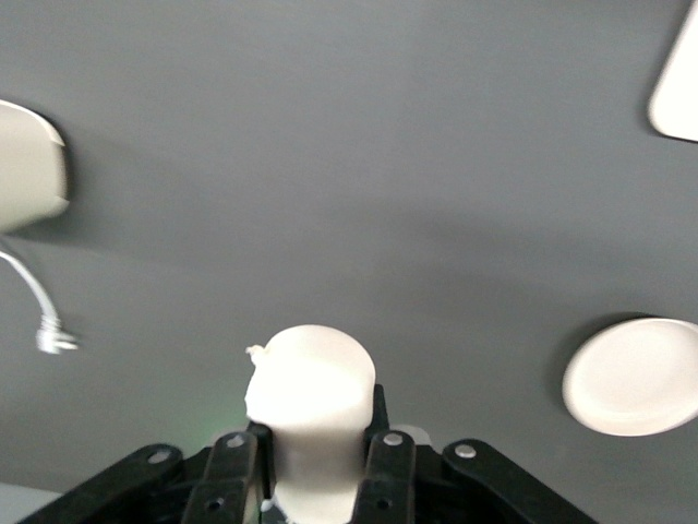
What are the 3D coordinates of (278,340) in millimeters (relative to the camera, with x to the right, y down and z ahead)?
(-26, 26, 148)

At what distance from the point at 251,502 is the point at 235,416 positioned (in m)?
0.64

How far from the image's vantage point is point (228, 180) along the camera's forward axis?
0.53m

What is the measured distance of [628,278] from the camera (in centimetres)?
54.0

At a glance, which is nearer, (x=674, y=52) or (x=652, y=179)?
(x=674, y=52)

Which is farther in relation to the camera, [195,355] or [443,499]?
[195,355]

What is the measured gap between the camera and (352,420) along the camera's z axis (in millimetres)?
128

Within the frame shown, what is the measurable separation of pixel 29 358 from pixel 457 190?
0.70 meters

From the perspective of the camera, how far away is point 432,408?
0.65 m

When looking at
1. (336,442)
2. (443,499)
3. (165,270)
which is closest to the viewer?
(443,499)

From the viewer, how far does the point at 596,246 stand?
527 mm

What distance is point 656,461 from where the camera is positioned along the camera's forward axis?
0.65 m

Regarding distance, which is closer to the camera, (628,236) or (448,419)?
(628,236)

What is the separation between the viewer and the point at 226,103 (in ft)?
1.62

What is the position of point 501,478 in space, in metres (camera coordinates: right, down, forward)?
(0.035, 0.050, 0.099)

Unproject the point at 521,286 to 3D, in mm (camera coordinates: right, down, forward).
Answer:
(223, 26, 556)

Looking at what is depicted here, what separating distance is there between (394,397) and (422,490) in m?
0.56

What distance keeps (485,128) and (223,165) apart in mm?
318

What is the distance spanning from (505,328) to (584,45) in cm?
34.9

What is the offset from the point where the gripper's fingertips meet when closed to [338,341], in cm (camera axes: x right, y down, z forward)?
(0.6, -3.6, -1.6)

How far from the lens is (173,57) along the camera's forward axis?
1.571 feet

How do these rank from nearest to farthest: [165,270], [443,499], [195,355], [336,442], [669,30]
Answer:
[443,499] < [336,442] < [669,30] < [165,270] < [195,355]

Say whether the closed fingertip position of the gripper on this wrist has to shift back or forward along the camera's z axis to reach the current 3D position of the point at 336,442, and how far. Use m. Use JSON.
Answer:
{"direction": "back", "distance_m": 0.036}

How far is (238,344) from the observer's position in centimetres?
62.7

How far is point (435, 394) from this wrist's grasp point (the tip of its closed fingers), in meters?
0.51

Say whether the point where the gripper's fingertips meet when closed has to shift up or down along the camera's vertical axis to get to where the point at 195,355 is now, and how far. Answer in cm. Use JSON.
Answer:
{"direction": "down", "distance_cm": 7.3}

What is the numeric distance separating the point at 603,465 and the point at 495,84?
0.60 m
